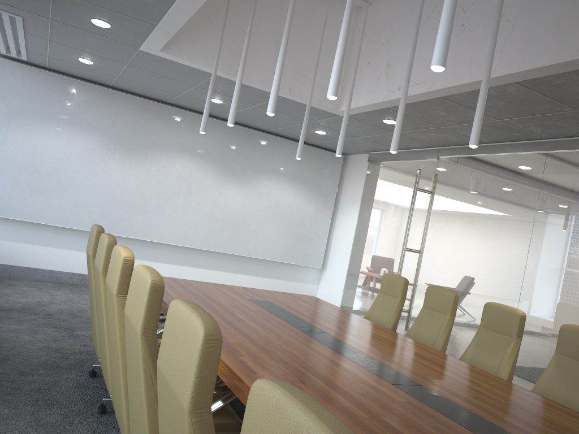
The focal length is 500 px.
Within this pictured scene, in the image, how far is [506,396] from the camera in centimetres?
336

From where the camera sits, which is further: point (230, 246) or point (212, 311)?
point (230, 246)

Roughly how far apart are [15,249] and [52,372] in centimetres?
454

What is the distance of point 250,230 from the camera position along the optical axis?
9.95 m

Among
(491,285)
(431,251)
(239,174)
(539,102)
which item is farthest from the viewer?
(239,174)

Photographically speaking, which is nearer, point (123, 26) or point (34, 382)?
point (34, 382)

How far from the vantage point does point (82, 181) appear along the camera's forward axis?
28.0 feet

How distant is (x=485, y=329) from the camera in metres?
4.77

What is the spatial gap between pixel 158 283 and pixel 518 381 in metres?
5.65

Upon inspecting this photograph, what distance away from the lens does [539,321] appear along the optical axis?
20.4 ft

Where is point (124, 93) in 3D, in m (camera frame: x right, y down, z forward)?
(-2.87, -2.15, 8.72)

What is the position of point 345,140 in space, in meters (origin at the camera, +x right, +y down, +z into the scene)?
(1.05, -1.43, 9.33)

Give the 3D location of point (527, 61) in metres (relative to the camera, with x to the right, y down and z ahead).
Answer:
(2.10, -1.37, 4.42)

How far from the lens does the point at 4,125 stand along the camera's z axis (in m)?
7.96

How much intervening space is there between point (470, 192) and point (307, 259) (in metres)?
4.01

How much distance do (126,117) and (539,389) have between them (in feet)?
24.5

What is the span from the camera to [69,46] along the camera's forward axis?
665 centimetres

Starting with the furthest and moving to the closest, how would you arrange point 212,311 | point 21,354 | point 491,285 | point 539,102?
point 491,285
point 539,102
point 21,354
point 212,311

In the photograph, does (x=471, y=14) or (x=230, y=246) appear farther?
(x=230, y=246)

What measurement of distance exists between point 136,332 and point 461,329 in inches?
238

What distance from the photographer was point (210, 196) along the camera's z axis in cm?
954

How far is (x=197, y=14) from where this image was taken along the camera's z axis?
620cm

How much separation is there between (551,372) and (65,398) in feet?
13.0
